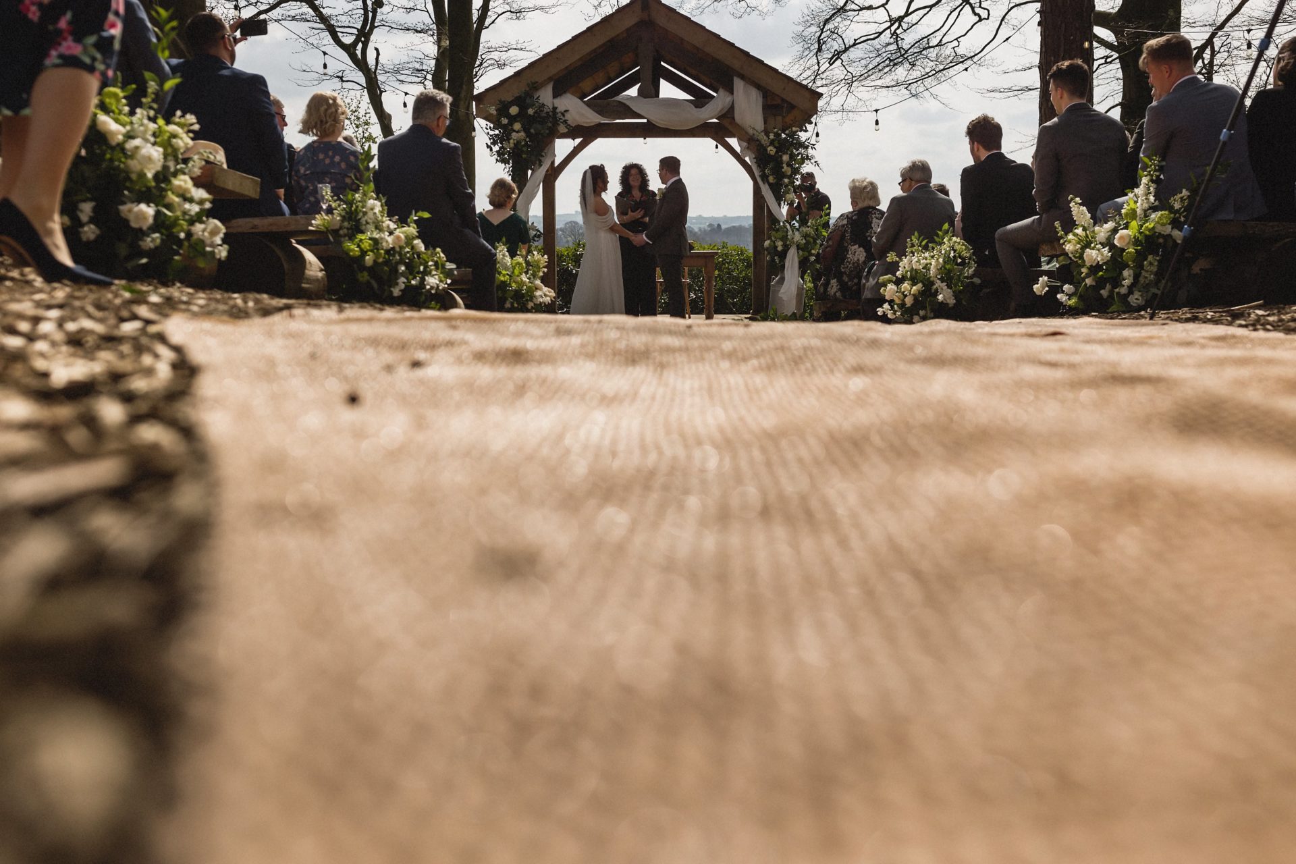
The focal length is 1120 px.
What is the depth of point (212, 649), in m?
1.511
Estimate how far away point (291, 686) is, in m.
1.495
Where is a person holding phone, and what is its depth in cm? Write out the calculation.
Pixel: (233, 111)
Edges: (200, 12), (267, 214)
Apparent size = √((267 − 200)² + (214 − 12)²) = 213 px
Actual size ≈ 92.1 cm
Distance from the camera = focal length × actual size / apparent size = 1120 × 92.1 / 213 = 484.3 cm
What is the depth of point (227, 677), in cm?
149.5
